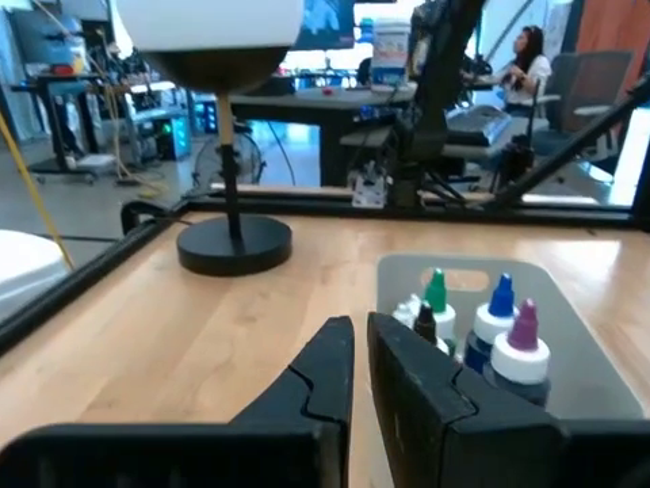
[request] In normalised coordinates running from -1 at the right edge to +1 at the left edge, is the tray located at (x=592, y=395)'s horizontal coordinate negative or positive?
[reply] negative
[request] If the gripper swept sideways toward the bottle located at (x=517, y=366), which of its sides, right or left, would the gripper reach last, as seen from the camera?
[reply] right
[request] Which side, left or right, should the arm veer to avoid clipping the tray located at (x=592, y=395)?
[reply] left
